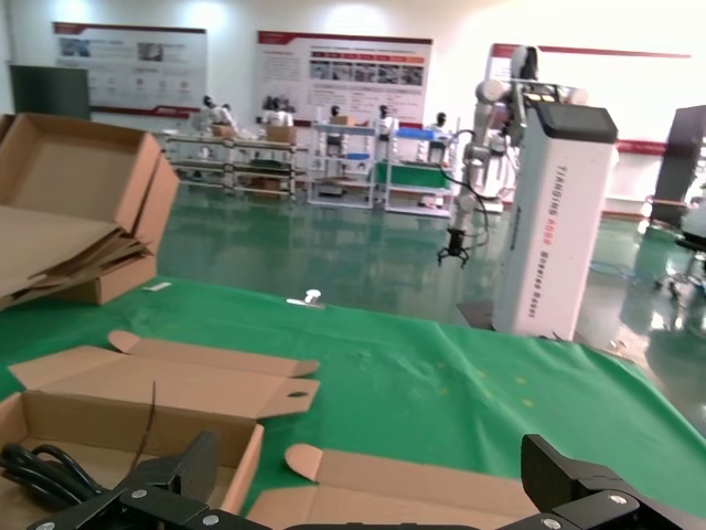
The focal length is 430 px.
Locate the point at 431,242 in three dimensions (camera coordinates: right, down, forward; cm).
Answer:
(80.6, -26.0, 455.6)

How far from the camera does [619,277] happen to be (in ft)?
12.141

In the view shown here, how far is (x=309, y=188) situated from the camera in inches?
238.35

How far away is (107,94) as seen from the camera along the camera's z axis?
6.366m

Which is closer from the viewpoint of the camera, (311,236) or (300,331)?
(300,331)

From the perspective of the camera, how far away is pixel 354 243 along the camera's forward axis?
167.46 inches

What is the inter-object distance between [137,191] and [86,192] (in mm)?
95

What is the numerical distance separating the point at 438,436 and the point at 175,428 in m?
0.283

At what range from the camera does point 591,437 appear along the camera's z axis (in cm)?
51.5

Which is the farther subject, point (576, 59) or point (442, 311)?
point (576, 59)

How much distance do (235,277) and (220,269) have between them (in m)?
0.197

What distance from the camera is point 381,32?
227.85 inches

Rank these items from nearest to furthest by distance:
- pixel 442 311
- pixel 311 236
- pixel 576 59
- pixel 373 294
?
pixel 442 311 < pixel 373 294 < pixel 311 236 < pixel 576 59

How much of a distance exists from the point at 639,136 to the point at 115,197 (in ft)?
20.179

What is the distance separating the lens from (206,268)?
3189 mm

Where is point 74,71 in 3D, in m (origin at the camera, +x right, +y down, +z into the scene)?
(-3.808, -2.656, 5.794)

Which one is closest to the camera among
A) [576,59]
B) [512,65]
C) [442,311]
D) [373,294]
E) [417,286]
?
[512,65]

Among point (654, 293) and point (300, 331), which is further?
point (654, 293)

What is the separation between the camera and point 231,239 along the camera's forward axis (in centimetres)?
399.1

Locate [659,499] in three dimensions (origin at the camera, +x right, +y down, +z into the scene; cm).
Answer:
(30.4, 23.3, 42.8)

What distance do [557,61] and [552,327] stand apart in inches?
194.46

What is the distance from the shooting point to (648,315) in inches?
114.88

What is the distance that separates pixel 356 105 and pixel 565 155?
16.556ft
